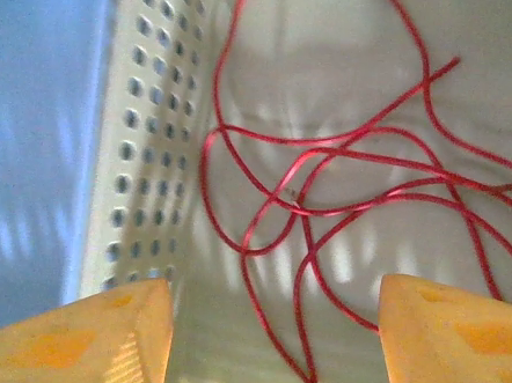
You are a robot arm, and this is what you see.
> In this wrist-cam shot, is the blue basket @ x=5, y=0 on the left or the right side of the fingers?
left
> How much should the hand move up or down, in its own frame, to line up with the blue basket, in cm? Positive means down.
-1.5
> Along the approach direction, how far is the blue basket past the fingertips, in cm?
27.9
